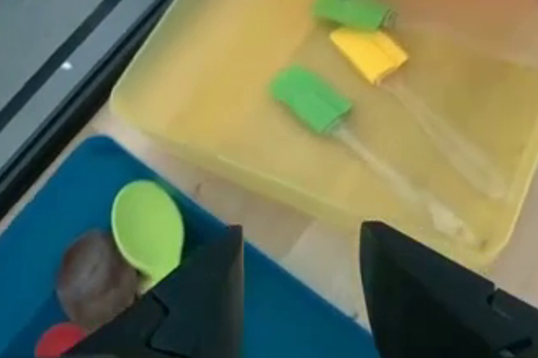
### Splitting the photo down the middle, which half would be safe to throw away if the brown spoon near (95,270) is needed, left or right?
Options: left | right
right

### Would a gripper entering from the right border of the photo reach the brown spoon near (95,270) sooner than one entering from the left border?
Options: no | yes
no

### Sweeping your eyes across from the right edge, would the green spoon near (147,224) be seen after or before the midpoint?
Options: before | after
after

